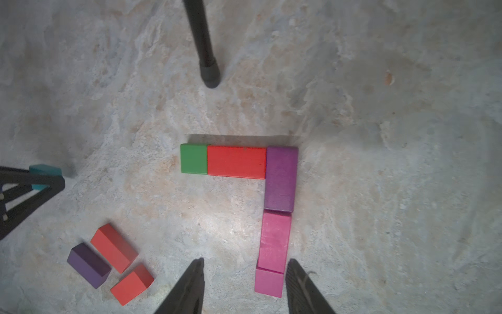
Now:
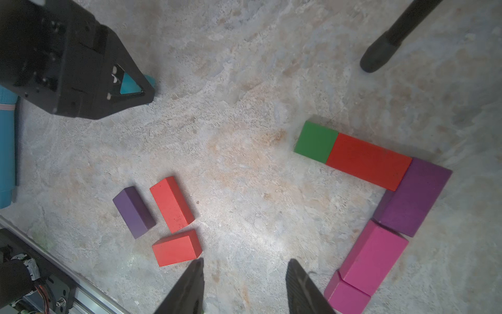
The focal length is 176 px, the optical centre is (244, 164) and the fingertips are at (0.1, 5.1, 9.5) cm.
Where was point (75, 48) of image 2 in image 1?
out of view
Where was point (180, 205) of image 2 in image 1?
[119, 247]
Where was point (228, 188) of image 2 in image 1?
[153, 218]
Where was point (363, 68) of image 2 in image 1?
[208, 86]
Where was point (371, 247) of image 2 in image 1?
[266, 231]
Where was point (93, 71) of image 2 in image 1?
out of view
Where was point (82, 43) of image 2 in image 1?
out of view
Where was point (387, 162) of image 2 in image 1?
[250, 157]
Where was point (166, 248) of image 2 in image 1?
[121, 288]
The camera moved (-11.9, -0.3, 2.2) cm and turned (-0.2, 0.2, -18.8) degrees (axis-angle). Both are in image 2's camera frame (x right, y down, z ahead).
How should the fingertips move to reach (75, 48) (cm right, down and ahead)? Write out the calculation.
In image 1: out of view, so can't triangulate
Depth by eye ~ 12.5 cm
Right of the camera ~ -12.0 cm
Down from the camera ~ -7.7 cm
From the fingertips = (right, down, depth) - fingertips = (-12.0, -7.7, 12.5) - (0.1, 5.1, 9.5) = (-12.1, -12.8, 3.0) cm
Between the fingers? no
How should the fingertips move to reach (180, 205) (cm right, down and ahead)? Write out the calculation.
In image 1: (119, 247)
Lens distortion: small
Without the rotation = (119, 247) rotated by (0.2, -0.2, 18.8) degrees = (98, 202)
Parallax in x = 98 - 180 = -82 px
Pixels from centre = 98 - 244 = -146 px
Depth = (focal length * move right - pixels from centre * move ahead) / parallax = (176 * (-11.9) - (-146) * 2.2) / (-82) = (-2094.4 - (-321.2)) / (-82) = -1773.2 / (-82) = 21.6 cm
Right of the camera ~ -7.8 cm
Down from the camera ~ 4.7 cm
From the fingertips = (right, down, depth) - fingertips = (-7.8, 4.7, 21.6) - (0.1, 5.1, 9.5) = (-7.9, -0.4, 12.1) cm
Between the fingers? no
